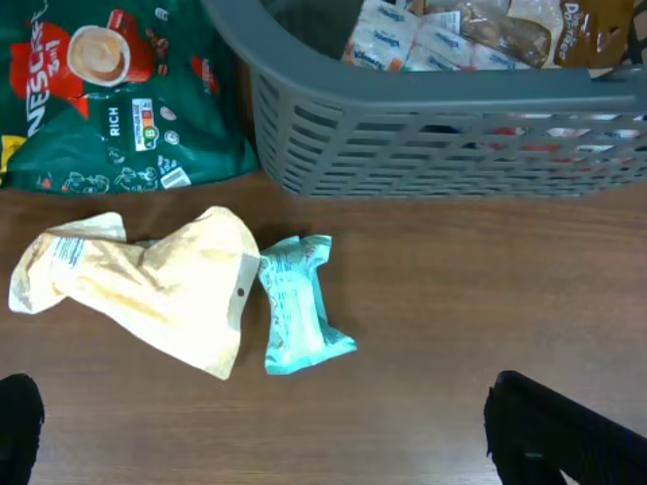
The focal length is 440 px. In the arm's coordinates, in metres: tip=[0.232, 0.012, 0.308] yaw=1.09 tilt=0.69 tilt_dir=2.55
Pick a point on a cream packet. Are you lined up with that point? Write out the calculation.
Cream packet: at (163, 291)
Spot straight below the gripper: (244, 357)
Offset right in the image ~ -0.072 m
Offset up in the image ~ 0.056 m
Image right, in the arm's axes = (cos(yaw), sin(yaw)) = (cos(1.09), sin(1.09)) = (0.462, 0.887)
Image up, in the arm's axes = (-sin(yaw), cos(yaw)) = (-0.887, 0.462)
Move = offset right * image right + offset up * image up = -0.072 * (0.462, 0.887) + 0.056 * (-0.887, 0.462) = (-0.083, -0.038) m
Target = tip + move = (0.232, 0.012) + (-0.083, -0.038) = (0.149, -0.026) m
Distance to move = sqrt((-0.083)**2 + (-0.038)**2) = 0.091 m
Lined up (within 0.02 m)? 0.091 >= 0.02, so no
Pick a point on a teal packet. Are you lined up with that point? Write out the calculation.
Teal packet: at (298, 303)
Spot straight below the gripper: (244, 357)
Offset right in the image ~ 0.045 m
Offset up in the image ~ 0.046 m
Image right, in the arm's axes = (cos(yaw), sin(yaw)) = (cos(1.09), sin(1.09)) = (0.462, 0.887)
Image up, in the arm's axes = (-sin(yaw), cos(yaw)) = (-0.887, 0.462)
Move = offset right * image right + offset up * image up = 0.045 * (0.462, 0.887) + 0.046 * (-0.887, 0.462) = (-0.020, 0.061) m
Target = tip + move = (0.232, 0.012) + (-0.020, 0.061) = (0.212, 0.073) m
Distance to move = sqrt((-0.020)**2 + 0.061**2) = 0.064 m
Lined up (within 0.02 m)? 0.064 >= 0.02, so no
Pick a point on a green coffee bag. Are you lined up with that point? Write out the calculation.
Green coffee bag: at (109, 88)
Spot straight below the gripper: (244, 357)
Offset right in the image ~ -0.120 m
Offset up in the image ~ 0.218 m
Image right, in the arm's axes = (cos(yaw), sin(yaw)) = (cos(1.09), sin(1.09)) = (0.462, 0.887)
Image up, in the arm's axes = (-sin(yaw), cos(yaw)) = (-0.887, 0.462)
Move = offset right * image right + offset up * image up = -0.120 * (0.462, 0.887) + 0.218 * (-0.887, 0.462) = (-0.249, -0.006) m
Target = tip + move = (0.232, 0.012) + (-0.249, -0.006) = (-0.017, 0.006) m
Distance to move = sqrt((-0.249)**2 + (-0.006)**2) = 0.249 m
Lined up (within 0.02 m)? 0.249 >= 0.02, so no
